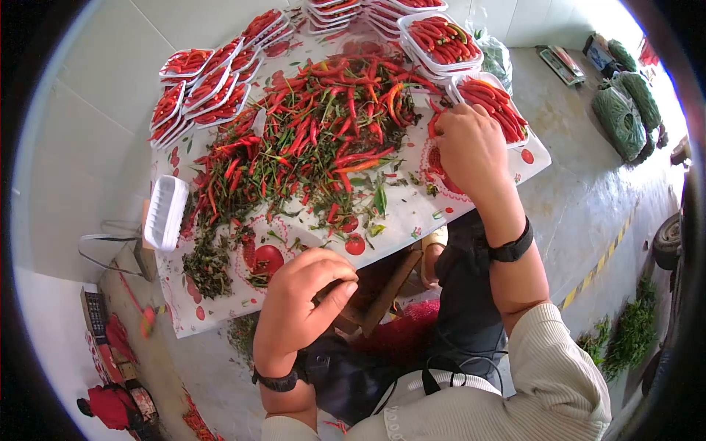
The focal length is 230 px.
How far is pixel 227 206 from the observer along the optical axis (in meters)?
0.31

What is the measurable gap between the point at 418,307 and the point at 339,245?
1.230ft

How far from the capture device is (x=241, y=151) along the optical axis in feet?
1.00

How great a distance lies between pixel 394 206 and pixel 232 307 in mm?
280

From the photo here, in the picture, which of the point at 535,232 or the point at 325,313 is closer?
the point at 325,313

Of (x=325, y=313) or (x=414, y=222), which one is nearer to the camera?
(x=325, y=313)

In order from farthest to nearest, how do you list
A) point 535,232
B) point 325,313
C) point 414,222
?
point 535,232 > point 414,222 > point 325,313

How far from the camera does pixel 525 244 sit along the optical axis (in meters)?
0.20

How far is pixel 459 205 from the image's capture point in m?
0.27

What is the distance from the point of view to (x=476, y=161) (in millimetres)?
194

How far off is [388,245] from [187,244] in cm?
34.5

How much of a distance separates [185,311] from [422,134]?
495 mm

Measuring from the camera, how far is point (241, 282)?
0.29 m

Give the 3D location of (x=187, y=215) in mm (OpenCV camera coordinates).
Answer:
(-303, -12, 332)

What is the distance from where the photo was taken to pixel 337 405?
1.094 feet

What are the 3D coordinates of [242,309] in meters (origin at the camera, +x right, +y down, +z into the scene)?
(-0.165, 0.130, 0.288)

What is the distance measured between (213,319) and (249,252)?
14.0 cm

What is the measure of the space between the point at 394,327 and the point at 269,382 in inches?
14.11

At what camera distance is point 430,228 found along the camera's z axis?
0.27 meters

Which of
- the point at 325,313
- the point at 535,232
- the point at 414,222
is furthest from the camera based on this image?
the point at 535,232

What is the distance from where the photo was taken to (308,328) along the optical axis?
0.19m

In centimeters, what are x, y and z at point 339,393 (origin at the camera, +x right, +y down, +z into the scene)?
(-2.8, 33.5, 34.6)
